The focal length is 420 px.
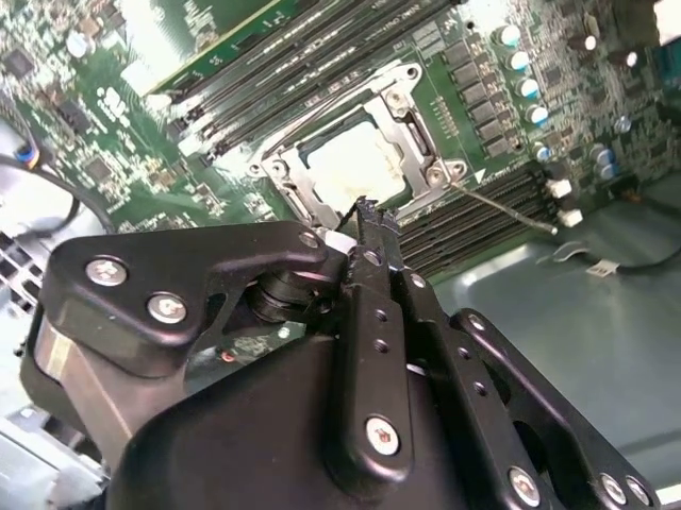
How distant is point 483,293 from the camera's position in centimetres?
24.2

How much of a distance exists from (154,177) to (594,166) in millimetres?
238

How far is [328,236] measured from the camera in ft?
0.44

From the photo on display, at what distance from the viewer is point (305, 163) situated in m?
0.22

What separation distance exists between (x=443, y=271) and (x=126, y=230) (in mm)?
190

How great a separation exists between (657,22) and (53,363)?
0.23 metres

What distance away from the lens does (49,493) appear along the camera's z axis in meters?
0.24

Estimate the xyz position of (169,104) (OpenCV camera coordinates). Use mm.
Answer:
(-79, -69, 196)

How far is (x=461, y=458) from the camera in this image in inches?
2.81

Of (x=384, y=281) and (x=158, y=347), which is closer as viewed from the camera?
(x=158, y=347)

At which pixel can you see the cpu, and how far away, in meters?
[355,166], 0.218 meters

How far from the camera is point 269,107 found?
0.688 feet

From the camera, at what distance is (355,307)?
0.09 meters

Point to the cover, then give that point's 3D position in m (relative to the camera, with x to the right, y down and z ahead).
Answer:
(389, 136), at (0.026, -0.058, 0.210)

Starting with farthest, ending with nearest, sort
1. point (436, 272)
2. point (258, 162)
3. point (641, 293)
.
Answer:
1. point (436, 272)
2. point (258, 162)
3. point (641, 293)

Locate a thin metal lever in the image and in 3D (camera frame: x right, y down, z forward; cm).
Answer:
(501,205), at (9.1, -2.6, 23.4)

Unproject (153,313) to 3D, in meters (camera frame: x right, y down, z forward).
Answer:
(-0.029, 0.010, 0.067)

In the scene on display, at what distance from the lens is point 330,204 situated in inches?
9.04

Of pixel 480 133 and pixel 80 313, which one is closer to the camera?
pixel 80 313

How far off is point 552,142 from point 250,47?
15.7 centimetres
